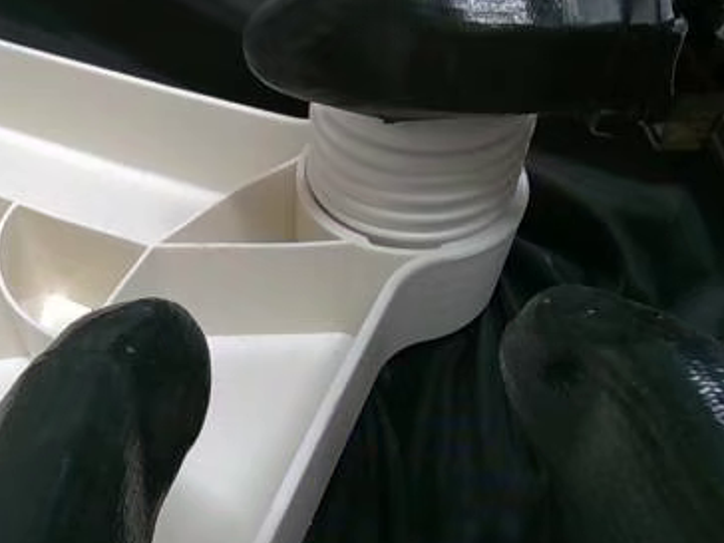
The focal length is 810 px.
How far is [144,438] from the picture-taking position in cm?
7.6

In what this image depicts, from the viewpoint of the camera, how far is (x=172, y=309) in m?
0.095

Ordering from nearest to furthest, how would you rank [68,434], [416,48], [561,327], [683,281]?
[68,434]
[561,327]
[416,48]
[683,281]

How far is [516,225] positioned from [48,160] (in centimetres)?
12.6

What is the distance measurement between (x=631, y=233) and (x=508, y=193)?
0.068 meters

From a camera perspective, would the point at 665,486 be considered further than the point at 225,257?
No

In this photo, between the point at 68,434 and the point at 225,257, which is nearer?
the point at 68,434

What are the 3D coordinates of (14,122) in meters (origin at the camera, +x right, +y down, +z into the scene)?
(-0.098, -0.042, 0.221)

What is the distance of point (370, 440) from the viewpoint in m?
0.178

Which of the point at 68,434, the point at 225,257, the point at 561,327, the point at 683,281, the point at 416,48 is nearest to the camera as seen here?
the point at 68,434

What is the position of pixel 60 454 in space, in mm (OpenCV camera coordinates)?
(-24, 15, 62)

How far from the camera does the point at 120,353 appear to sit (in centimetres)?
7.9

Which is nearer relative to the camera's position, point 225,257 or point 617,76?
point 617,76

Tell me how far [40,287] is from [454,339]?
0.100 meters

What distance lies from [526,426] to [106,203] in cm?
14.3

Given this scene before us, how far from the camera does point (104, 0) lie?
0.887ft

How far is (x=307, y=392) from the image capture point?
0.564ft

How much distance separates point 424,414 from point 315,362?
1.11 inches

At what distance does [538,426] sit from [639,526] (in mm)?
23

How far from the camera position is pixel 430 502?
0.170 meters

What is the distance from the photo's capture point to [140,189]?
21.4 centimetres

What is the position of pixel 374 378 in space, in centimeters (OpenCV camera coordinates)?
(0.3, 2.4, 18.1)

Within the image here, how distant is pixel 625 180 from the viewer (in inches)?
9.60
